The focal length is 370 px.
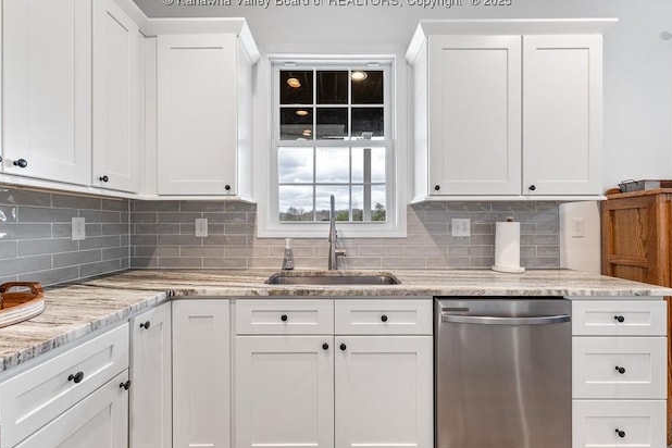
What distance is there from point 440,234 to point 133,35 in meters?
2.10

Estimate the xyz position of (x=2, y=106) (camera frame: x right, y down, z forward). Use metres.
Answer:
(-1.05, -0.37, 1.15)

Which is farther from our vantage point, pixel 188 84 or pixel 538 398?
pixel 188 84

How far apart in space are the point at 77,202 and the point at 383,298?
166 centimetres

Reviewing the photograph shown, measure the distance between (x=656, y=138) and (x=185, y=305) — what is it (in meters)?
3.04

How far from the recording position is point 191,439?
5.64 ft

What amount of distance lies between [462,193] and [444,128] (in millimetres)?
369

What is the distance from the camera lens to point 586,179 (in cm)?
201

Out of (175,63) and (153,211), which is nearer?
(175,63)

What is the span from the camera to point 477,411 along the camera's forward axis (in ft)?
5.47

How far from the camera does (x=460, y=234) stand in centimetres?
239

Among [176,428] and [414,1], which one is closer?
[176,428]

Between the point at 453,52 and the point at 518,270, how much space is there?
4.29ft

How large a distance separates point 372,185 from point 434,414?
4.67ft

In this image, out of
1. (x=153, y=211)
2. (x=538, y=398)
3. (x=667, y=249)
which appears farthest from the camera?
(x=153, y=211)

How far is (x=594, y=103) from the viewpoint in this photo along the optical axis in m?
2.00

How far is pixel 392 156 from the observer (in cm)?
248

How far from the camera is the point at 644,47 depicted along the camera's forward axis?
242 centimetres

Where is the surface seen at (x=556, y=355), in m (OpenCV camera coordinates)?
(1.00, 0.59, 1.66)

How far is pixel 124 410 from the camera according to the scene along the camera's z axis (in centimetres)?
135

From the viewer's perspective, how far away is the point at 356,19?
2404 mm

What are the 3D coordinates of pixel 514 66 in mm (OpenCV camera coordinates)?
(982, -862, 2002)

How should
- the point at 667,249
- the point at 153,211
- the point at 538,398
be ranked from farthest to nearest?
the point at 153,211 > the point at 667,249 > the point at 538,398
